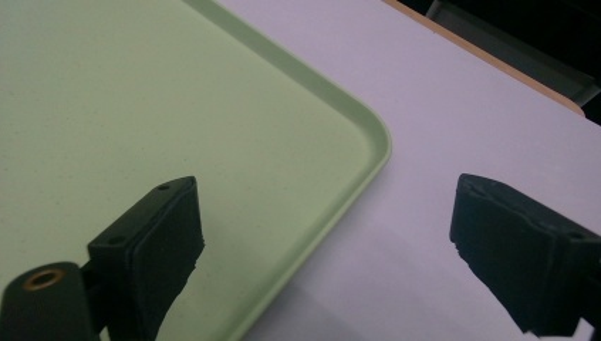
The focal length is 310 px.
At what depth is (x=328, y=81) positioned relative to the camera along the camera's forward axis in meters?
0.202

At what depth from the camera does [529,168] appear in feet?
0.774

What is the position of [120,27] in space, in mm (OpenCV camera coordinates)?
(-114, -90, 193)

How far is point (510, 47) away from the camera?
1406 mm

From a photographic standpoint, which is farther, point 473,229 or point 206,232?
point 206,232

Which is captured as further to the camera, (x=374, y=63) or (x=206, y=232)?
(x=374, y=63)

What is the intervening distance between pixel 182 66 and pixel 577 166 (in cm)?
31.8

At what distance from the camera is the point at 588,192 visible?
0.240 metres

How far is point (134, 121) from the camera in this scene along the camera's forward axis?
0.152m

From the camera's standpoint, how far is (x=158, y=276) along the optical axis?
0.068 metres

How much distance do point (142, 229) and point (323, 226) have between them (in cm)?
8.6

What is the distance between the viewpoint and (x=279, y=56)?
213 mm

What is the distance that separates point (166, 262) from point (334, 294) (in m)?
0.080

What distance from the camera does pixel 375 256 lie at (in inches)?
5.83

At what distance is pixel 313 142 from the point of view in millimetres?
180

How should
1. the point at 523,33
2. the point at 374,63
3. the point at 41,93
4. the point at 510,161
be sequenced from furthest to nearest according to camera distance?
1. the point at 523,33
2. the point at 374,63
3. the point at 510,161
4. the point at 41,93

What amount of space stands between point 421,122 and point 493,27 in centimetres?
162.0

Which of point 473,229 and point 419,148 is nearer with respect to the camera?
point 473,229

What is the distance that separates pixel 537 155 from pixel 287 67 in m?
0.215

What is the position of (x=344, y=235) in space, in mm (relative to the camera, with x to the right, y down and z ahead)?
(21, 31, 150)

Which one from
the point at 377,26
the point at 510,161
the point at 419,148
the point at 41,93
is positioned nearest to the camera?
the point at 41,93

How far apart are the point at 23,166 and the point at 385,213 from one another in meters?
0.164

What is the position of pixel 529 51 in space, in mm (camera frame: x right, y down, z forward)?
(1051, -546, 1412)
